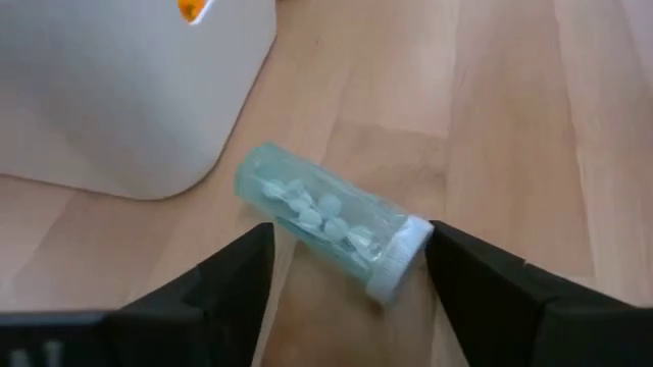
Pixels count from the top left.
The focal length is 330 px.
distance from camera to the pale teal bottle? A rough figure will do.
4 inches from the camera.

